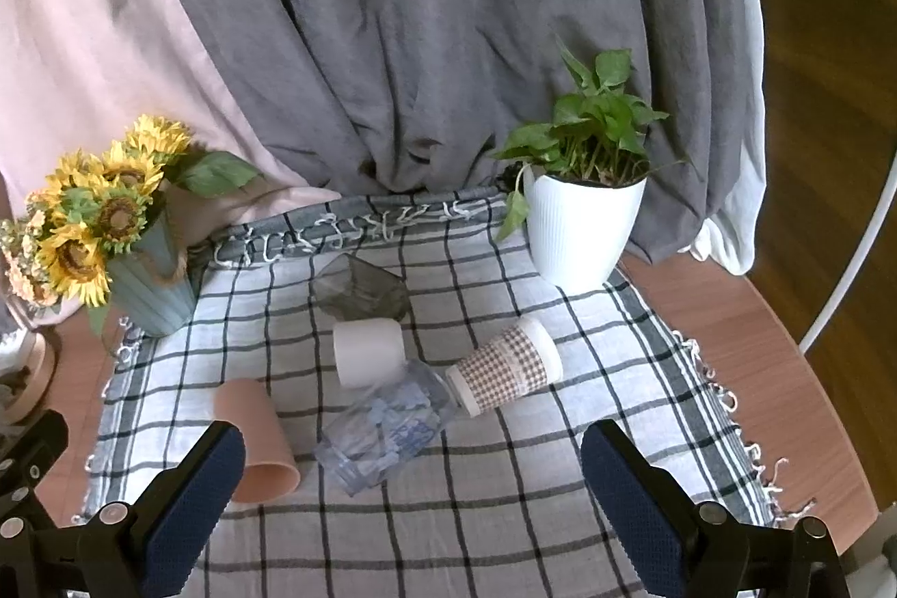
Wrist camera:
If you flipped this picture across its vertical axis, on which side of the green plant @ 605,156 would the blue vase be: right or left?
Right.
Suppose the frame were flipped horizontally; would the green plant then be rightward of the white cup @ 370,351?
No.
If I add a logo on one half, which half makes it overlap the blue vase, left or right?
Left.
To touch the pink cup @ 271,474 and then the houndstooth paper cup @ 517,363, should the gripper travel to the left or right?
Right.
Which is nearer to bumping into the top border of the picture: the green plant or the pink cup @ 271,474?
The green plant.
